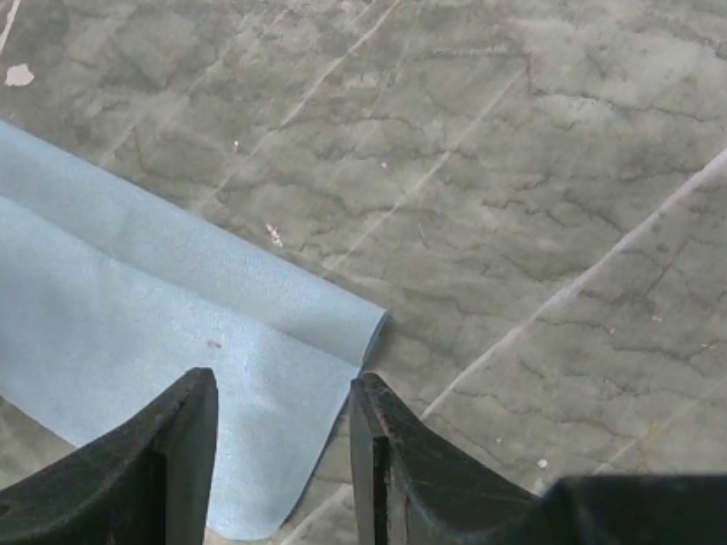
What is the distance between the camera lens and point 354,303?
0.162 m

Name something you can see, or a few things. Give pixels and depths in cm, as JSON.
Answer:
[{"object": "cloth", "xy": [85, 308], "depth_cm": 17.5}]

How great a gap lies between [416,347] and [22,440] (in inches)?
4.33

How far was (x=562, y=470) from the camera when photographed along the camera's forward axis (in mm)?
153

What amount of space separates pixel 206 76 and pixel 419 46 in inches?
2.09

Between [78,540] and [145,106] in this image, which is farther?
[145,106]

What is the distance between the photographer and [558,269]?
0.155m

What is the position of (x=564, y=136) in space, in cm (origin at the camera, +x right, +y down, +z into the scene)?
(4.3, -3.0, 15.6)

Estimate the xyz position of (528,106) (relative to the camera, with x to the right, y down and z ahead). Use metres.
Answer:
(0.036, -0.037, 0.158)

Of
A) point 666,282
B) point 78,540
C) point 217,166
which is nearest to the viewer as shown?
point 78,540

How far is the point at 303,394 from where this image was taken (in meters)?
0.163

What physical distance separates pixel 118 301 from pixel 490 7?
0.113 metres

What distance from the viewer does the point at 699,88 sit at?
0.496ft

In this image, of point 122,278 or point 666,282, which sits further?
point 122,278

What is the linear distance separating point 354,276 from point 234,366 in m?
0.036

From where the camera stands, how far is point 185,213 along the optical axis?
0.561 feet

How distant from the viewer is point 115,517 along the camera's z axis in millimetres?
72

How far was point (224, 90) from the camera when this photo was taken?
17.1 centimetres
